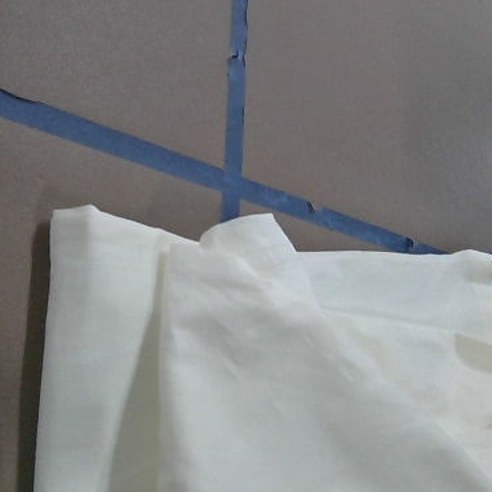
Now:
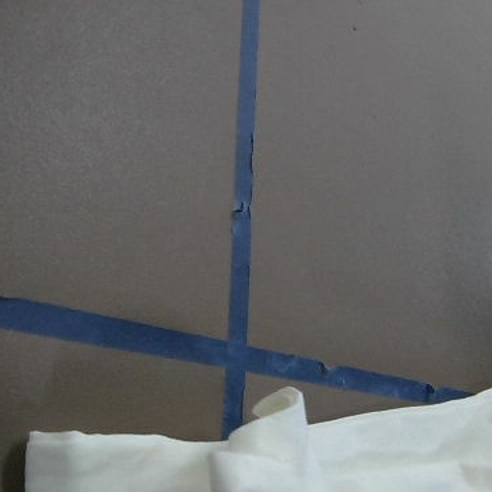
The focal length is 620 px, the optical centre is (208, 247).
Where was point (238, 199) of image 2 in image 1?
[233, 47]
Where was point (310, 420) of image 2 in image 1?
[297, 248]
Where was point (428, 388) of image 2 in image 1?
[408, 242]
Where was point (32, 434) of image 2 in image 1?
[56, 211]
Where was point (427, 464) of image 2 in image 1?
[404, 301]
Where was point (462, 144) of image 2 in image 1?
[448, 30]
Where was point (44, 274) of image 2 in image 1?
[62, 85]
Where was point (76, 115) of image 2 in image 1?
out of view
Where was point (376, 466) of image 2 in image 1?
[358, 295]
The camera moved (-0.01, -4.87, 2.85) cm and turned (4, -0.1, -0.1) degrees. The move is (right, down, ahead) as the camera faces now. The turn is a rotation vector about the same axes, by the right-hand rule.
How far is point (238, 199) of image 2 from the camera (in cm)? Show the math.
Same point in image 1: (233, 47)
Lens distortion: small
With the camera's turn undone = (233, 47) rotated by (-4, 0.1, 0.1) degrees = (234, 94)
Parallax in y = 94 - 199 = -105 px
Pixels from centre = 94 - 247 = -153 px
Depth = (focal length × move down - pixels from centre × move ahead) / parallax = (620 × (-4.87) - (-153) × 2.85) / (-105) = (-3019.4 - (-436.05)) / (-105) = -2583.35 / (-105) = 24.6 cm
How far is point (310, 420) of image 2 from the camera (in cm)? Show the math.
Same point in image 1: (297, 248)
Lens distortion: small
With the camera's turn undone = (297, 248) rotated by (-4, 0.1, 0.1) degrees = (298, 292)
Parallax in y = 292 - 420 = -128 px
Pixels from centre = 292 - 247 = 45 px
Depth = (focal length × move down - pixels from centre × move ahead) / parallax = (620 × (-4.87) - 45 × 2.85) / (-128) = (-3019.4 - 128.25) / (-128) = -3147.65 / (-128) = 24.6 cm
